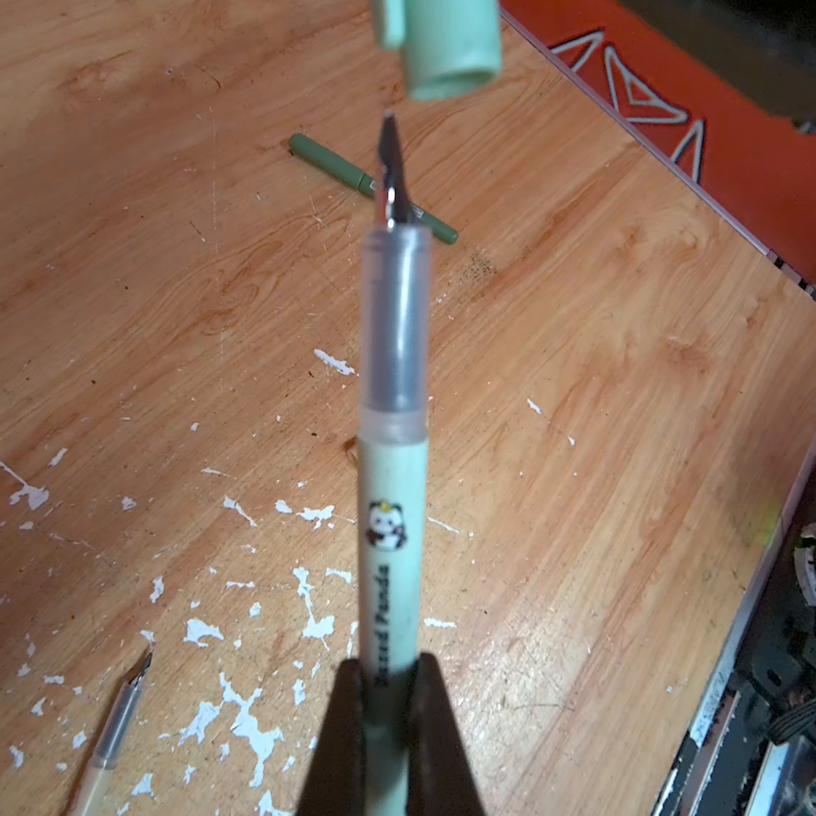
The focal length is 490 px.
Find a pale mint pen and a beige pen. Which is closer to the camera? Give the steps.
Pale mint pen: at (394, 442), depth: about 7.3 cm
Beige pen: at (84, 809), depth: about 20.8 cm
Comparison: 7.3 < 20.8
Closer: pale mint pen
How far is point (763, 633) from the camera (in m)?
0.315
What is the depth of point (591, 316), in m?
0.379
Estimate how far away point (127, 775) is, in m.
0.222
